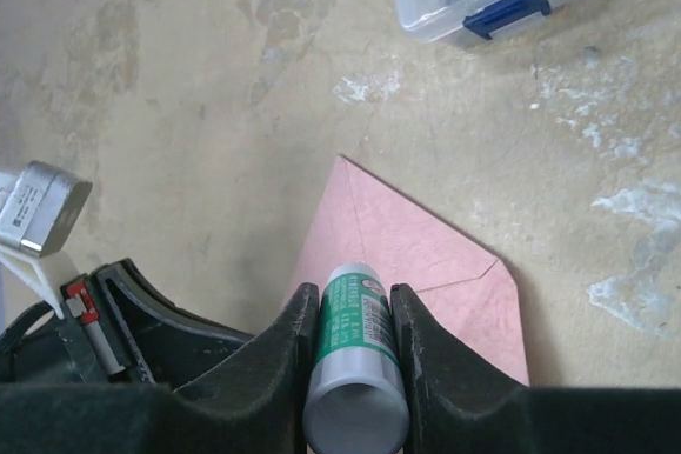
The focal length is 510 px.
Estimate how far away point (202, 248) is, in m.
0.380
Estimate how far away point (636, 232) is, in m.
0.198
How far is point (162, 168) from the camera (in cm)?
40.7
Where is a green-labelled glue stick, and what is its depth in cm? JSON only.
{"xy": [354, 352], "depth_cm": 10.0}
